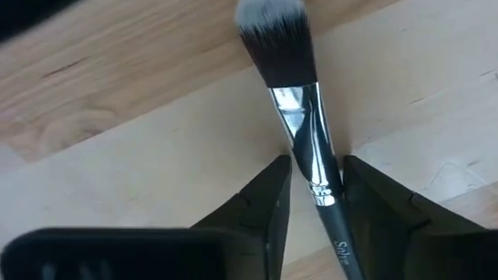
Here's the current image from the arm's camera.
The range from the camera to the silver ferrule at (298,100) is 8.1 cm.
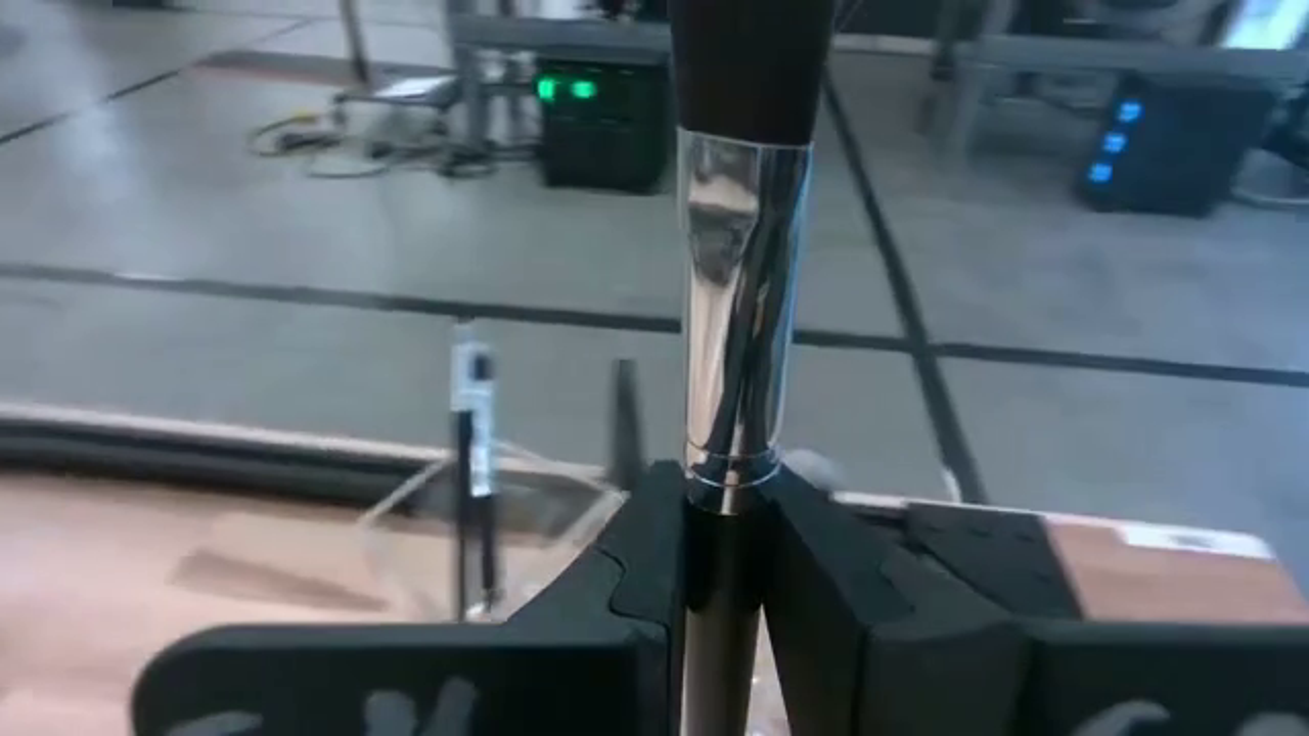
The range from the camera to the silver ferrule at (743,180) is 7.1 cm.
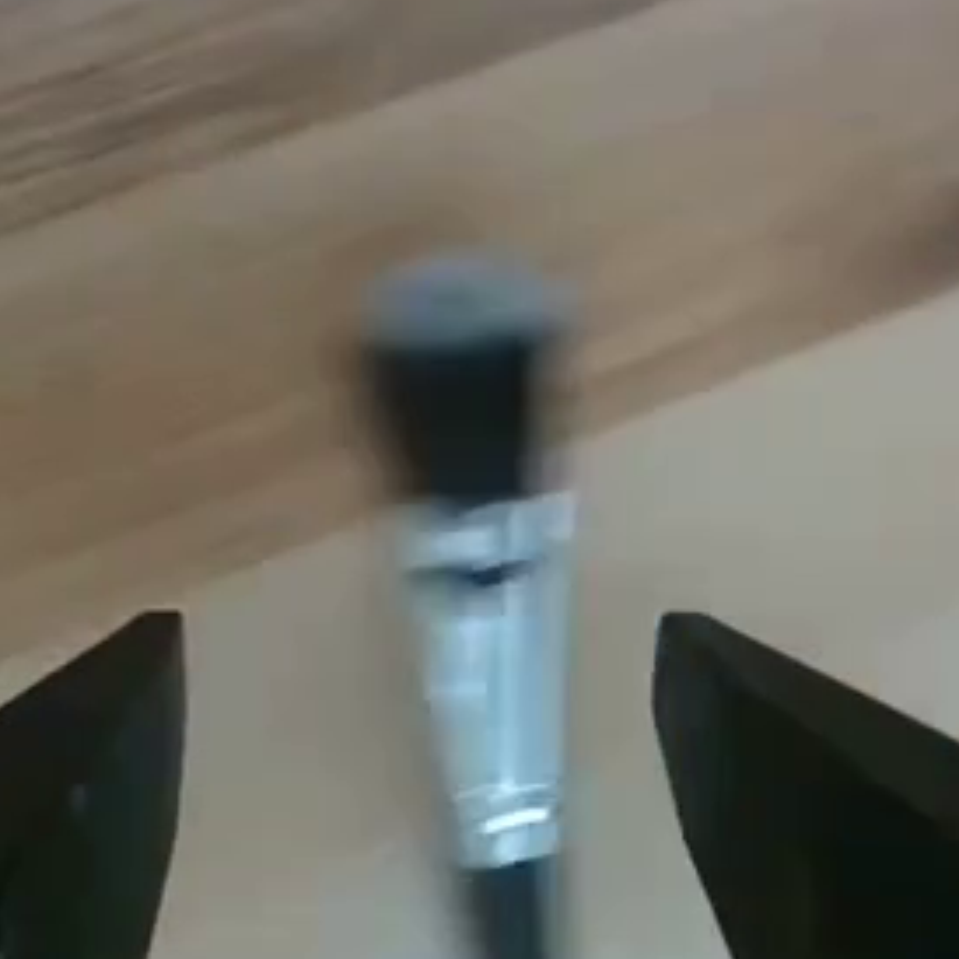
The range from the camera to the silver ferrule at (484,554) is 13.7 cm.
